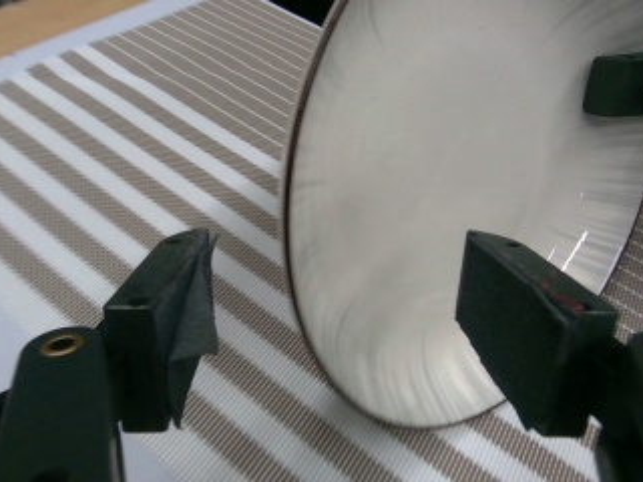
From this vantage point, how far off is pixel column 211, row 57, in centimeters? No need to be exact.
roughly 30 centimeters

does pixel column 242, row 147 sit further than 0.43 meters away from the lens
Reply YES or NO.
NO

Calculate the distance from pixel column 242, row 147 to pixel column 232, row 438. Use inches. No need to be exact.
roughly 6 inches

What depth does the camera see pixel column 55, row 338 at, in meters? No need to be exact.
roughly 0.07 meters

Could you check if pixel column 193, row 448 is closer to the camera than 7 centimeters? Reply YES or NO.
NO

